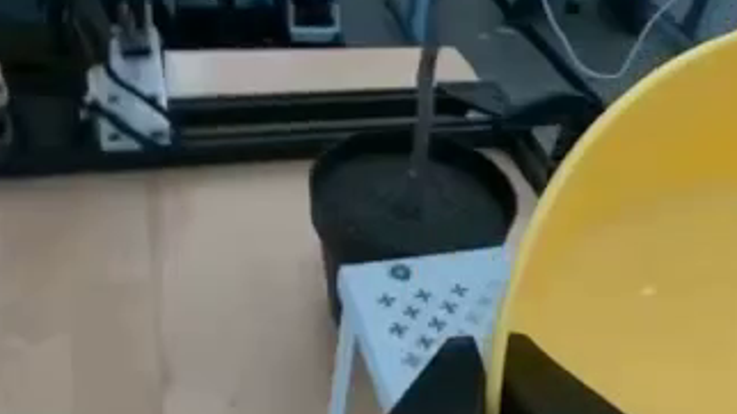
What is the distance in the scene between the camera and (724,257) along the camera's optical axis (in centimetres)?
13.9

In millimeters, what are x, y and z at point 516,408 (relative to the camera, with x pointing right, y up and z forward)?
(17, -23, 82)

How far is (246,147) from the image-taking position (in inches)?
23.41

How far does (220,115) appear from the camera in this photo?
2.051 ft

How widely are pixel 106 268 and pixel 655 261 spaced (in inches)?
16.58

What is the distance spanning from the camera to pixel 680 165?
0.13 metres

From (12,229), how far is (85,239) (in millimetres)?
50

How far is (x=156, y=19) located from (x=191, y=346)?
1.92m

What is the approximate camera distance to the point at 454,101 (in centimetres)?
66.6

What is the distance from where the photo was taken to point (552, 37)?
9.470 ft

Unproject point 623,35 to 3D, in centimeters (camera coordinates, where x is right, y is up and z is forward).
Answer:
(104.2, 69.8, 299.9)

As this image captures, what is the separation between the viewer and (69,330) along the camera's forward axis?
1.467ft

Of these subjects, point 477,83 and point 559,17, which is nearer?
point 477,83

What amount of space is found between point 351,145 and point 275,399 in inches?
6.26

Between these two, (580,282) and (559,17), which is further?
(559,17)

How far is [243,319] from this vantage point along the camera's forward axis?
0.47 m

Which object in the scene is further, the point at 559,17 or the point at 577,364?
the point at 559,17

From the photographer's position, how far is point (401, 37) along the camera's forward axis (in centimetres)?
269.0

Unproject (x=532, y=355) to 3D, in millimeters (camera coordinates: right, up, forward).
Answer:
(21, -19, 95)

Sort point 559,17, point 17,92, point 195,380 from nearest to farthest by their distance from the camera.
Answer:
point 195,380
point 17,92
point 559,17

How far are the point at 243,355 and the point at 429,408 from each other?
14.99 inches

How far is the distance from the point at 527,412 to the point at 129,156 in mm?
532

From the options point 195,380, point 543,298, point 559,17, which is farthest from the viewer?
point 559,17
